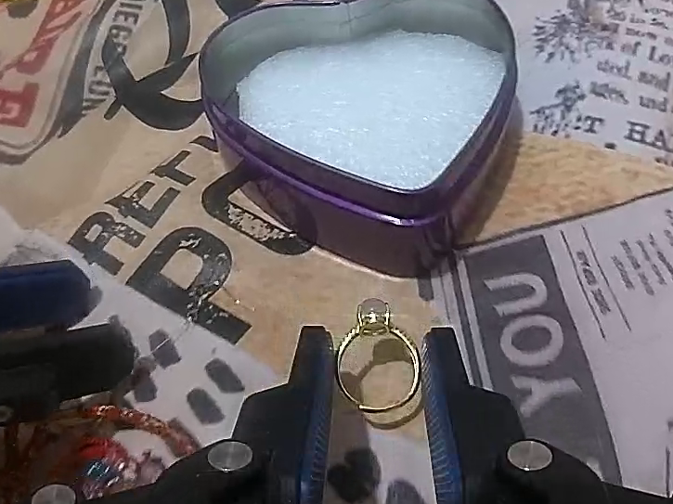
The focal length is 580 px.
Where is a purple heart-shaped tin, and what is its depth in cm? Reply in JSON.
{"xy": [394, 231], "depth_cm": 14.4}
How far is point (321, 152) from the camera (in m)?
0.155
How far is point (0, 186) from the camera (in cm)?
21.5
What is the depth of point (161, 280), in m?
0.156
